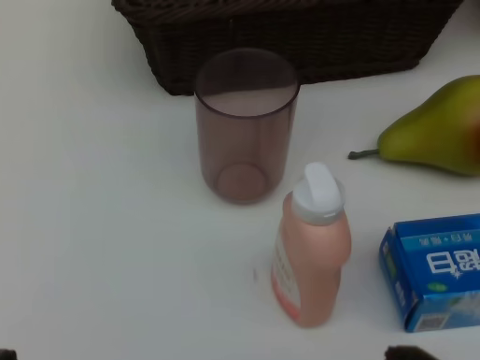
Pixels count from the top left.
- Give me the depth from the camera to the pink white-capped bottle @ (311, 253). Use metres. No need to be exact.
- 0.26 metres.
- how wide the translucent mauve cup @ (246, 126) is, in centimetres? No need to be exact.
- 5 centimetres.
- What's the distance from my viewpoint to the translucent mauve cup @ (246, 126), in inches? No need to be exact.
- 12 inches.
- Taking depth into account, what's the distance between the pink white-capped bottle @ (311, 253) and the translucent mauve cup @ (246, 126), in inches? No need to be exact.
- 3 inches.
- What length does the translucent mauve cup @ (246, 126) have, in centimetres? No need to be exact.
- 9 centimetres.
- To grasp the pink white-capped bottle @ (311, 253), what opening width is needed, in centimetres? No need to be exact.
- 4 centimetres.
